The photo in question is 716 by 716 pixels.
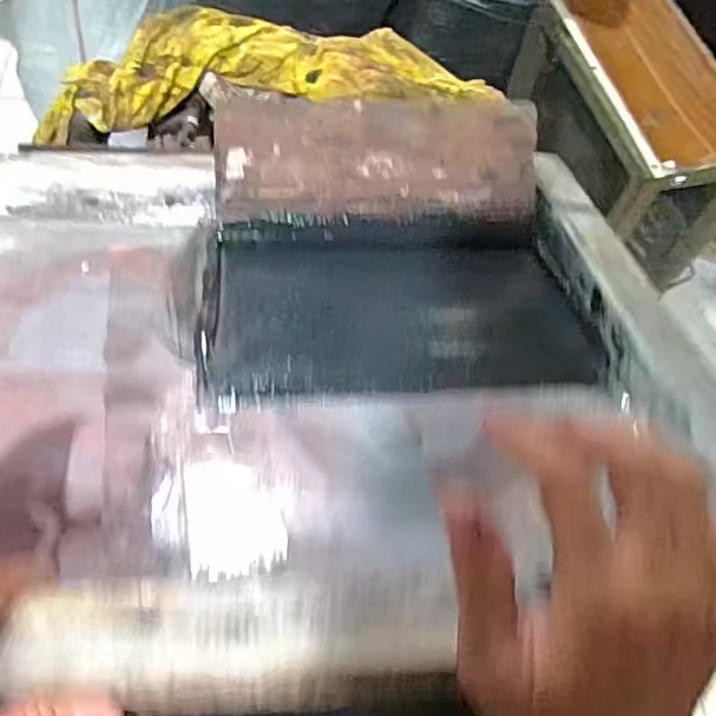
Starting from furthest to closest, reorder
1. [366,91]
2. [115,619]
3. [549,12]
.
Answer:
[549,12]
[366,91]
[115,619]

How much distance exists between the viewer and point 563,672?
0.739 ft

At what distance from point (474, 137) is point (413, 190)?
0.225 ft

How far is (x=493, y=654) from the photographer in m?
0.231

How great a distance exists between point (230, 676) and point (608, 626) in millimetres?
144

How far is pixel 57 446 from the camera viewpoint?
38.3 centimetres

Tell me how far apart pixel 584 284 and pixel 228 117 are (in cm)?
31.4

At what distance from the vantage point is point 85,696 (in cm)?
25.3

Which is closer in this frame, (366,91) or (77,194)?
(77,194)

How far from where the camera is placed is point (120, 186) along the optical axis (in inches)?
23.17

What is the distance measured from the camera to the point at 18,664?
253mm

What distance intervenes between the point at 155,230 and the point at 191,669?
41.0cm

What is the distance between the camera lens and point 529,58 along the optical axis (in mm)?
1353

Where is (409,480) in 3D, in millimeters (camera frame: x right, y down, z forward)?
(29, 70, 378)

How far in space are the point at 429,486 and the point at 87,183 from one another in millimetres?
418

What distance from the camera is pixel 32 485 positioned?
14.17 inches

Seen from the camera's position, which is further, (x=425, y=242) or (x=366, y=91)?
(x=366, y=91)

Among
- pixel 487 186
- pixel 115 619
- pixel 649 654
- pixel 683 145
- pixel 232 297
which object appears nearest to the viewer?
pixel 649 654

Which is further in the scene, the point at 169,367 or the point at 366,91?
the point at 366,91

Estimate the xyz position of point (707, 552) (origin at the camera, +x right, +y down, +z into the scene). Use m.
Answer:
(0.129, 0.072, 0.248)

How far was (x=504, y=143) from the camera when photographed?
56.8cm

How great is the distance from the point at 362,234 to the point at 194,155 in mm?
184

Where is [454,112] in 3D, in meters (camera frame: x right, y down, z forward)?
(0.081, -0.206, 0.561)
